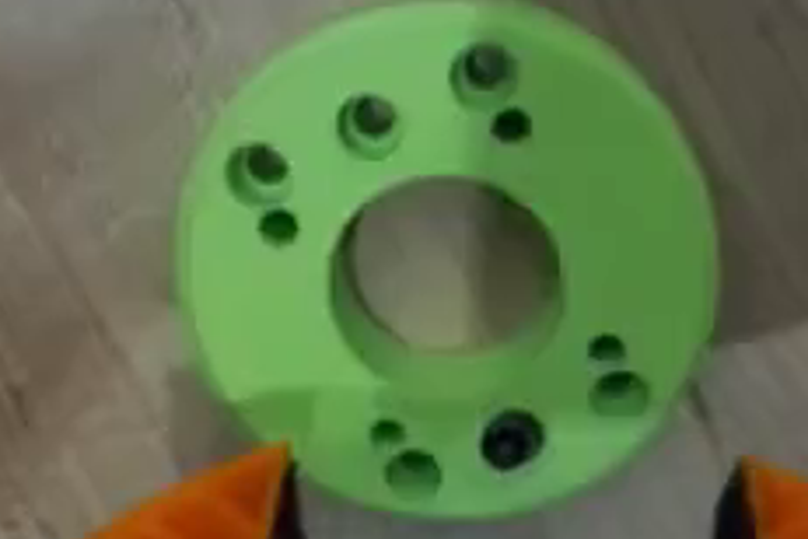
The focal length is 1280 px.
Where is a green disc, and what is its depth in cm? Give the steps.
Location: (449, 85)
Endpoints: (180, 257), (715, 257)
Apparent size = 715 − 180 = 535 px
Actual size ≈ 8.6 cm
Distance from the camera = focal length × actual size / apparent size = 1280 × 8.6 / 535 = 20.6 cm
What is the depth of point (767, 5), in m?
0.207
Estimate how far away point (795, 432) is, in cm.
24.0
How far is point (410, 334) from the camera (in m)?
0.227
